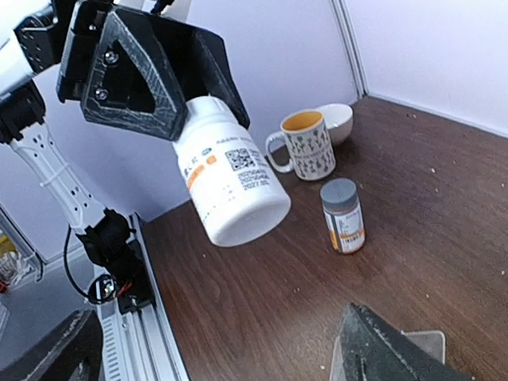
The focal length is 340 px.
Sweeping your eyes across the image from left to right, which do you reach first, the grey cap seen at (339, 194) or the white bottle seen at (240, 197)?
the white bottle

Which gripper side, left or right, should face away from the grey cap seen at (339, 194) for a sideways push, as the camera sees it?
left

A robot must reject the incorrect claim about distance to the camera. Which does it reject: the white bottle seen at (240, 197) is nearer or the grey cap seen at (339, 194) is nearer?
the grey cap is nearer

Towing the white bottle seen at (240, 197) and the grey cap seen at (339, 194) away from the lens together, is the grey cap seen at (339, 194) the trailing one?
no

